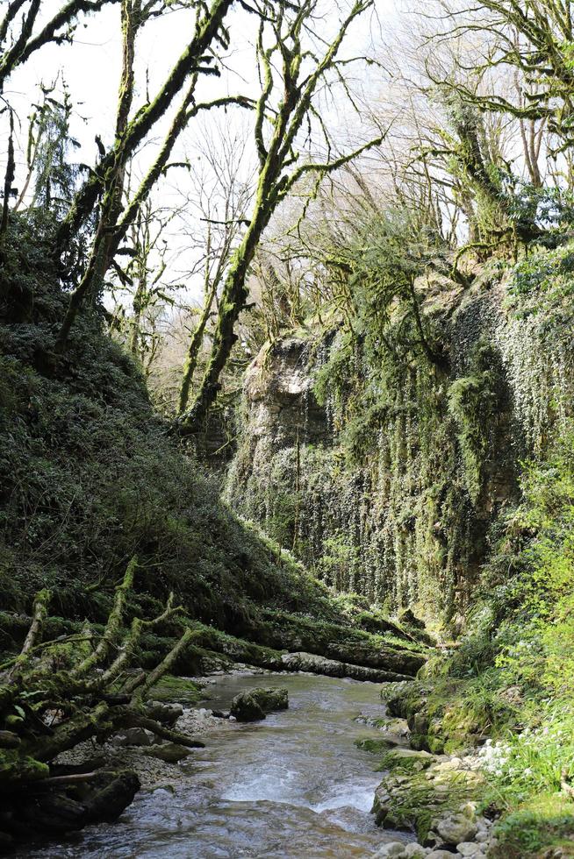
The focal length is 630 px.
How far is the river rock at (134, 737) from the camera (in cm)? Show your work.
Edges: (112, 739), (155, 739)
True size: about 34.0 cm
Apparent size = 155 - 112 = 43 px
Distance = focal length * true size / apparent size = 630 * 34.0 / 43 = 498.1 cm
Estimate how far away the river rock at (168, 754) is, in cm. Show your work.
Edges: (147, 748), (187, 757)
True size: about 32.8 cm
Apparent size = sqrt((187 - 147)^2 + (757 - 748)^2) = 41 px
Distance = focal length * true size / apparent size = 630 * 32.8 / 41 = 504.0 cm
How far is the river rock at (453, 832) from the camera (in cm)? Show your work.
Edges: (435, 830), (477, 830)
True size: about 24.9 cm
Apparent size = 477 - 435 = 42 px
Distance = focal length * true size / apparent size = 630 * 24.9 / 42 = 373.5 cm
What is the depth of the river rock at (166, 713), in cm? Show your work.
Edges: (145, 712), (182, 714)
True size: about 34.4 cm
Apparent size = sqrt((182 - 145)^2 + (714 - 712)^2) = 37 px
Distance = focal length * true size / apparent size = 630 * 34.4 / 37 = 585.7 cm
